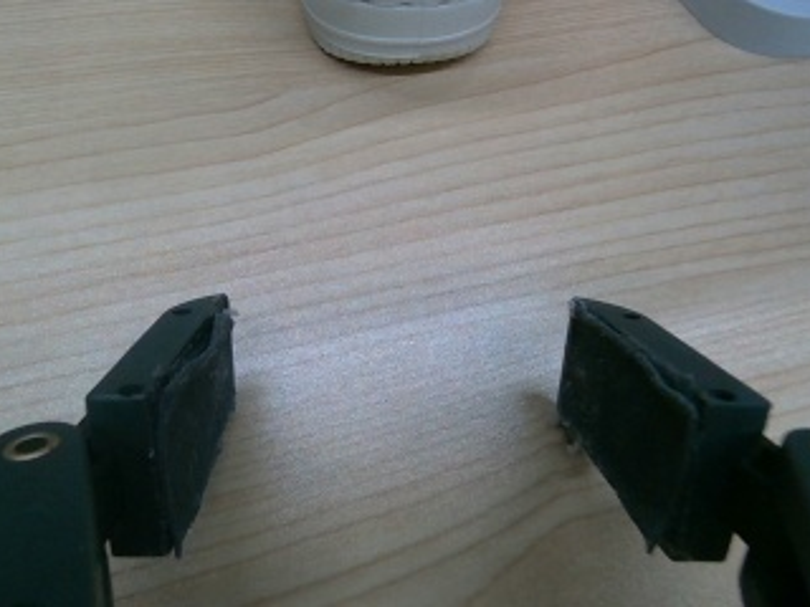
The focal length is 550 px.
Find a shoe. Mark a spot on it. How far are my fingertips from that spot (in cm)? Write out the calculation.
Where the fingertips would meet: at (396, 335), depth: about 11.2 cm
Shoe: at (378, 31), depth: about 14.2 cm
Forward = object depth - fingertip depth = 14.2 - 11.2 = 3.0 cm
Right of the fingertips: about -0.2 cm
Down from the fingertips: about -7.7 cm
Distance = sqrt(forward^2 + right^2 + down^2) = sqrt(3.0^2 + (-0.2)^2 + (-7.7)^2) = 8.3 cm
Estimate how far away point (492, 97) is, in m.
0.149
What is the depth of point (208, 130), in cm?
14.2
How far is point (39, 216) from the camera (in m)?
0.128
